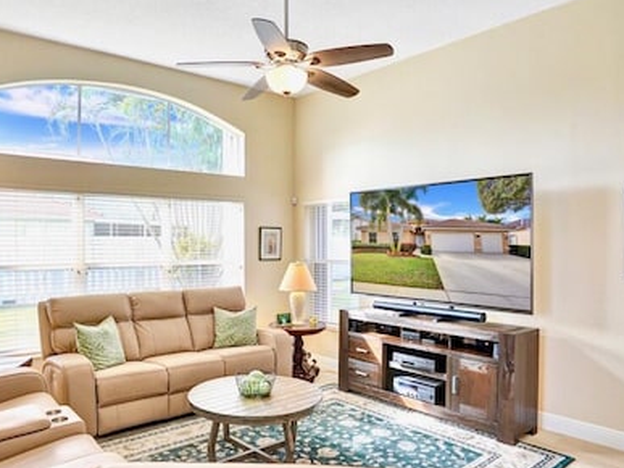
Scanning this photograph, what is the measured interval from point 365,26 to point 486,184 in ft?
5.37

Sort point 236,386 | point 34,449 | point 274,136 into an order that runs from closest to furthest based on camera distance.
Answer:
point 34,449 → point 236,386 → point 274,136

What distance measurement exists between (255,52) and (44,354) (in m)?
3.24

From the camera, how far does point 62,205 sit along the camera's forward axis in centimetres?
460

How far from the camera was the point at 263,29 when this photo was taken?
8.44ft

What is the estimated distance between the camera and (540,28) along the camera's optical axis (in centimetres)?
418

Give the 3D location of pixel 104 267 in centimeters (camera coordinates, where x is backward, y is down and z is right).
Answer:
(-484, 32, -203)

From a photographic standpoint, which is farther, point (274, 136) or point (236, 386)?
point (274, 136)

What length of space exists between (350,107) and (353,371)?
112 inches

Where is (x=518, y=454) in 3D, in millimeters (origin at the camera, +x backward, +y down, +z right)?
(-3589, 1524, 1419)

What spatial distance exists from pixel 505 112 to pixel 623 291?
1.69m

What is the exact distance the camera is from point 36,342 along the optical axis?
440 centimetres

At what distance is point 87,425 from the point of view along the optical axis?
3.56 metres

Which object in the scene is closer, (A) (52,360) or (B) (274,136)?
(A) (52,360)

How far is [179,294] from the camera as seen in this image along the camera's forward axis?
4.76 m

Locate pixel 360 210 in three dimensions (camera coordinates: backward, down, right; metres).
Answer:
(-5.23, -0.24, 0.48)

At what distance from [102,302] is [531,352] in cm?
349

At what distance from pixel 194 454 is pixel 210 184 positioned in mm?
3005

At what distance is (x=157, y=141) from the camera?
5.29m

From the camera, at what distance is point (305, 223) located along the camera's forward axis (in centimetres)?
624

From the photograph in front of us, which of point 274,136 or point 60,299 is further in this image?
point 274,136

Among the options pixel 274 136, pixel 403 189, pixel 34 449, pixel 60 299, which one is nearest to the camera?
pixel 34 449

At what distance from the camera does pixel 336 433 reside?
3858 millimetres
